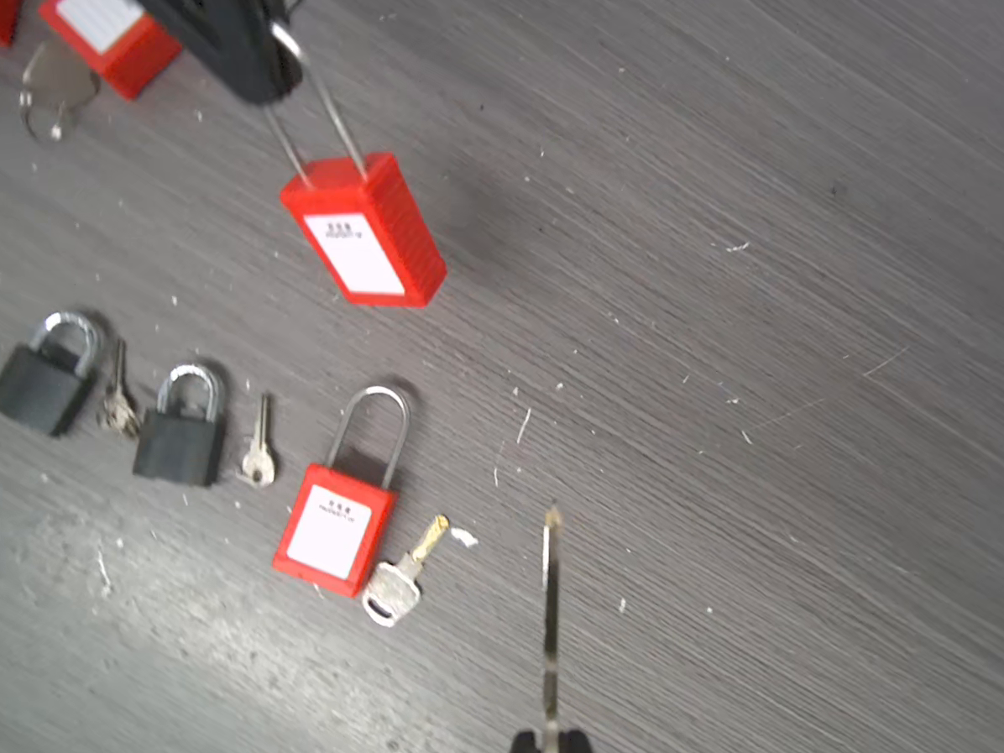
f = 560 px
1. Which way in the image would the red padlock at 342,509 need to slide to cover the red lock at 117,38, right or left?
[A] left
[B] right
[A]
2. From the camera's view, is it untrue that the red padlock is not to the right of the small silver key at 117,415?
[A] no
[B] yes
[B]
3. If I add a logo on one half, which half makes it overlap the red lock, left or right?
[A] left
[B] right
[A]
